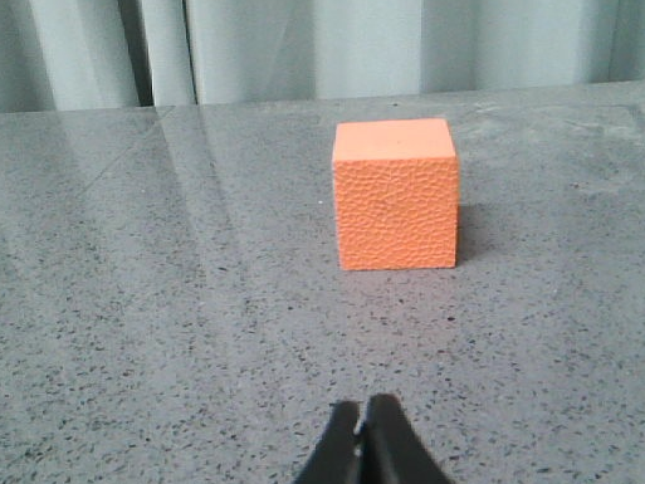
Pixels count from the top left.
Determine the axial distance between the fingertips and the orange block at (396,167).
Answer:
Around 19.5 cm to go.
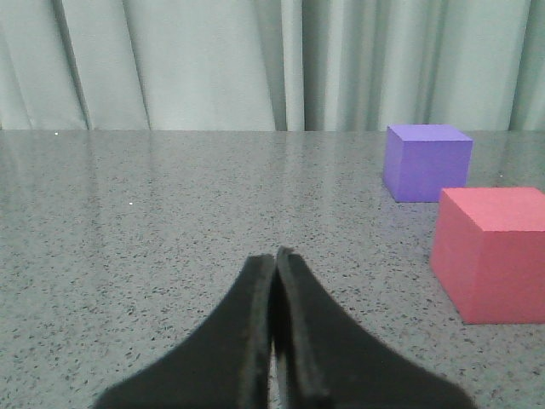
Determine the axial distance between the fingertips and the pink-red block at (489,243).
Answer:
Around 9.7 cm to go.
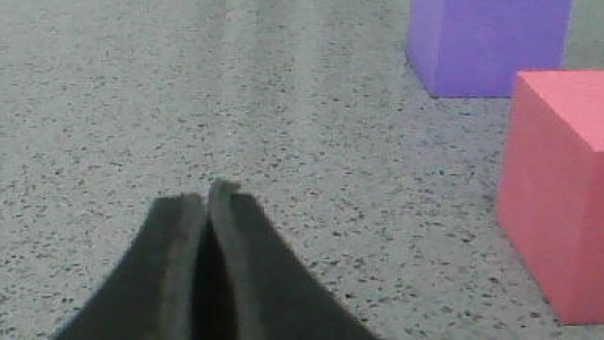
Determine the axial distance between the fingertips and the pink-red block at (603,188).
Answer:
Around 9.7 cm to go.
